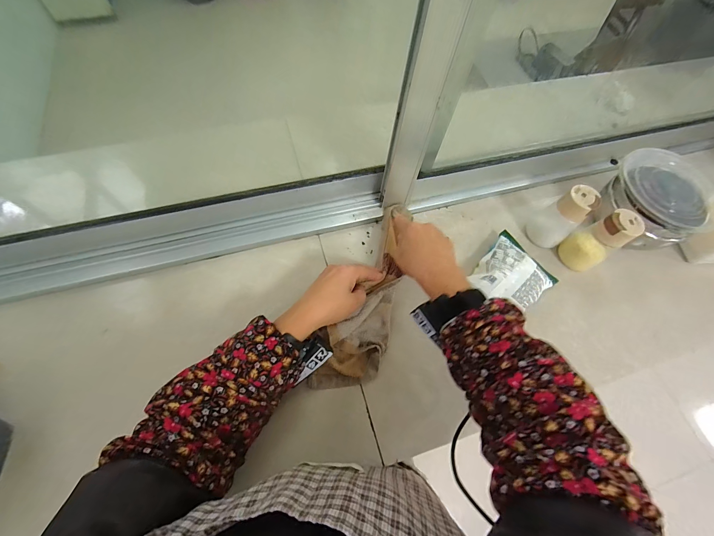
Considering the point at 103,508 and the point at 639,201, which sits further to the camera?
the point at 639,201

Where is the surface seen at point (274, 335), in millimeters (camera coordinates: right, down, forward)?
(-91, 75, 336)

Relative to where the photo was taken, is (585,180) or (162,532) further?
(585,180)

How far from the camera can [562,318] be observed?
1.646 ft

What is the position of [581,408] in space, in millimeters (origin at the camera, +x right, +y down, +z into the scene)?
(182, 113, 247)

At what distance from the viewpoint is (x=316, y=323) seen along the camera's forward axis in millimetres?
367

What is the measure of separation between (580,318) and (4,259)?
0.859 meters

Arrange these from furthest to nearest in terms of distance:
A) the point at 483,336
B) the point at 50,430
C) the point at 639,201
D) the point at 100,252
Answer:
the point at 639,201 → the point at 100,252 → the point at 50,430 → the point at 483,336

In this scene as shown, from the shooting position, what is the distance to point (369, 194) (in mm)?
530

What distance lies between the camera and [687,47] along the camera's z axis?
2.705 feet

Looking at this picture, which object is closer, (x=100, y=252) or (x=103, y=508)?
(x=103, y=508)

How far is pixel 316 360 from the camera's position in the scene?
1.276 feet

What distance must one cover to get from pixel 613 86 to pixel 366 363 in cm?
82.9

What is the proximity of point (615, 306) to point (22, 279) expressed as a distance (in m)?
0.917

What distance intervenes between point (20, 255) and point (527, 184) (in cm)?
83.4

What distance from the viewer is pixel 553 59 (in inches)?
44.74

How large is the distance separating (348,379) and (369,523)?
0.222 m

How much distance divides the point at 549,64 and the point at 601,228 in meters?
1.049

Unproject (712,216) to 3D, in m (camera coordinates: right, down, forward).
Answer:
(0.570, -0.083, 0.488)

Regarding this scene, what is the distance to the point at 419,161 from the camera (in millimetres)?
442

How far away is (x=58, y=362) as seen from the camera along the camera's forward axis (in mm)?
413

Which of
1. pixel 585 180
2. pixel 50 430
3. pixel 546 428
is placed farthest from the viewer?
pixel 585 180

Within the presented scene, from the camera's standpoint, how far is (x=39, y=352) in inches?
16.46
